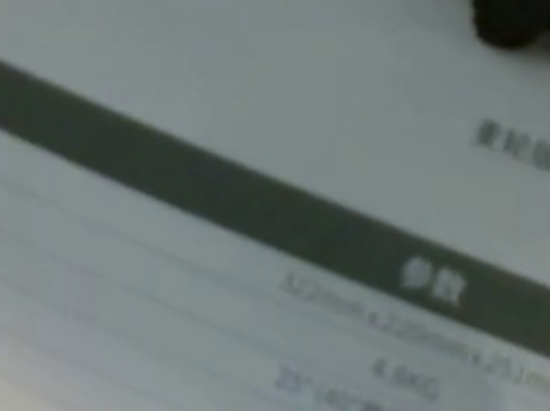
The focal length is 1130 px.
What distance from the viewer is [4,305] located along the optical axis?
150mm

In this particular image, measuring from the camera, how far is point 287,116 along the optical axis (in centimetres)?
13.6

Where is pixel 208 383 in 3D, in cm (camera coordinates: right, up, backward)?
(-0.8, -2.2, -14.2)

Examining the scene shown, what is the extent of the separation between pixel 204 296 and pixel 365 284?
2.0 cm

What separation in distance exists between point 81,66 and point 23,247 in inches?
0.96

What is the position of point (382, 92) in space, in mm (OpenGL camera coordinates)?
(13, 13, -133)

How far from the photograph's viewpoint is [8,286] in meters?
0.150

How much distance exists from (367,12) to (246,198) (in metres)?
0.027

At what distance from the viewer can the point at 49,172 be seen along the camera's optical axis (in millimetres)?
147

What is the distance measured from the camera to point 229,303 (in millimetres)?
140

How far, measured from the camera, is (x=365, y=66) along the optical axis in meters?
0.133

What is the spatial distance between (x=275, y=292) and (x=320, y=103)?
0.024m

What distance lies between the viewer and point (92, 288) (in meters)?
0.146

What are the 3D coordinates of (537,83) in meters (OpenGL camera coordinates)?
(0.030, 0.014, -0.129)

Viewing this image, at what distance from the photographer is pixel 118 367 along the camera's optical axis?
146 millimetres

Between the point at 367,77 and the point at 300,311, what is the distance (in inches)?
1.15

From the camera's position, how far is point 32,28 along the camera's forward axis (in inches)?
5.76

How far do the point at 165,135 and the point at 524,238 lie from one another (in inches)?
1.78
